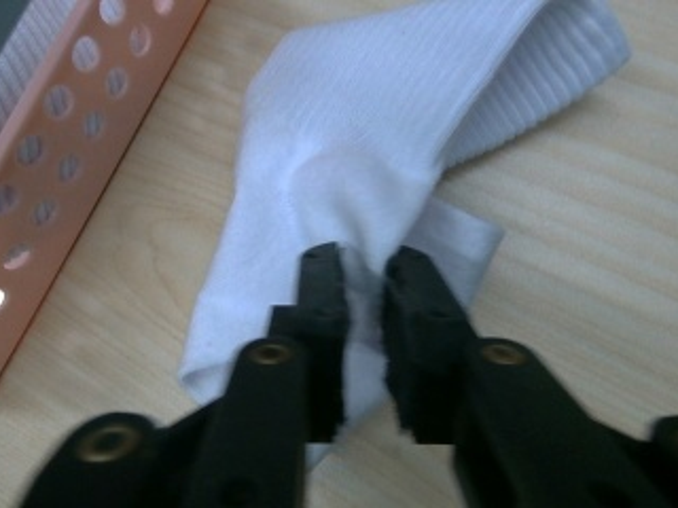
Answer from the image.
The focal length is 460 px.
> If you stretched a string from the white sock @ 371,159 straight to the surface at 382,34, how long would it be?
4.4 centimetres
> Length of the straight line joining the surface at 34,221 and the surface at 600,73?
15.8 centimetres
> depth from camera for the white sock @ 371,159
11.1 centimetres
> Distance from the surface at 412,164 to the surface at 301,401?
6.7 centimetres
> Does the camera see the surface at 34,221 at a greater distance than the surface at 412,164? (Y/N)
Y
